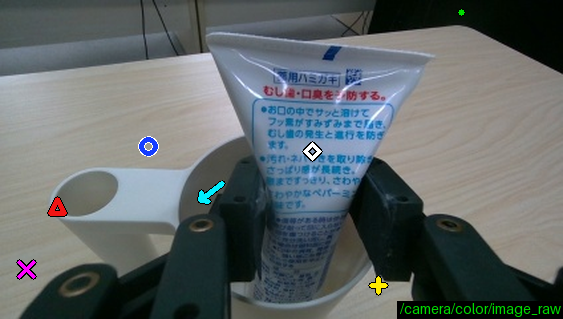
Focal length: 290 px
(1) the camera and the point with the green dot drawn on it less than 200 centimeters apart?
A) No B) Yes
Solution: B) Yes
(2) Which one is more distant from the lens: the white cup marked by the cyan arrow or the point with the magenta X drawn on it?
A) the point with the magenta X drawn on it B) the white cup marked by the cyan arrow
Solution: A) the point with the magenta X drawn on it
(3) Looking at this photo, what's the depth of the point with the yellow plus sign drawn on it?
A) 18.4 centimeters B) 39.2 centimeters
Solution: A) 18.4 centimeters
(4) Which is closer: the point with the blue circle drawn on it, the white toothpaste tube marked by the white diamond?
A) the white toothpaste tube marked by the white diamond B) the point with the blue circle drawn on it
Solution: A) the white toothpaste tube marked by the white diamond
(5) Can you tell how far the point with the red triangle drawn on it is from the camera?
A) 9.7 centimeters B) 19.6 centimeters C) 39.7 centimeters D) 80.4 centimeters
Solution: A) 9.7 centimeters
